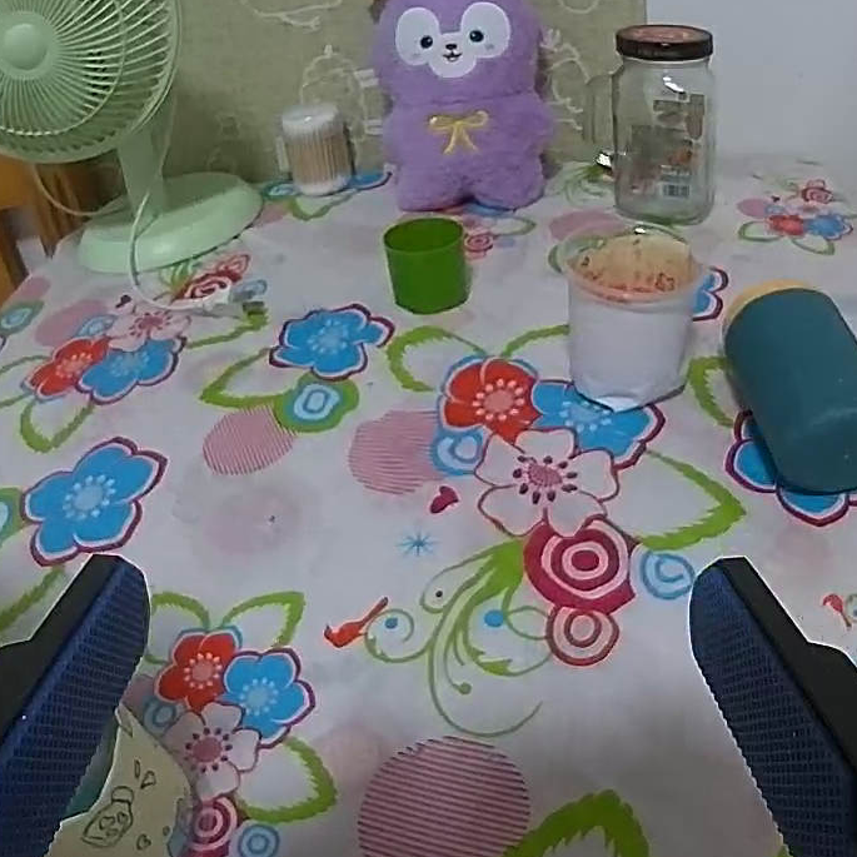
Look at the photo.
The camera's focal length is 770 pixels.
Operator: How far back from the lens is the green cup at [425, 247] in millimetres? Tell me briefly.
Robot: Its depth is about 512 mm.
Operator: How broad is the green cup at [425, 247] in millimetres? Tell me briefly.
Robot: Around 49 mm across.
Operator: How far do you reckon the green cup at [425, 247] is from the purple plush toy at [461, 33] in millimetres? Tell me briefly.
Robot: Best guess: 191 mm.
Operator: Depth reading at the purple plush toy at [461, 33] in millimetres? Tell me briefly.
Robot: 567 mm.
